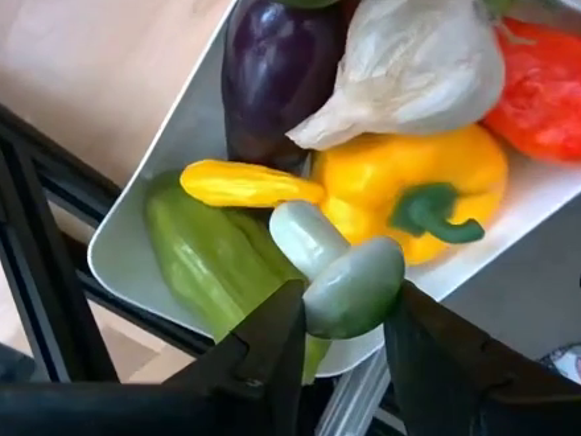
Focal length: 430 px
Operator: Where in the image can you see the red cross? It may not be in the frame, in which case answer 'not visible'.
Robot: not visible
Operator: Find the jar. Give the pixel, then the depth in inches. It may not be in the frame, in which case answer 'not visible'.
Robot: not visible
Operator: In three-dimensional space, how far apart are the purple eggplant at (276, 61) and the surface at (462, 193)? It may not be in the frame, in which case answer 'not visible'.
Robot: Roughly 3.4 inches
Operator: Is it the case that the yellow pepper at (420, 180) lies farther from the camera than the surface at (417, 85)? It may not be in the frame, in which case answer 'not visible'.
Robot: Yes
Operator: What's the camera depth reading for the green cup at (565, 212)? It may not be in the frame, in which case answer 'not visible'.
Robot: not visible
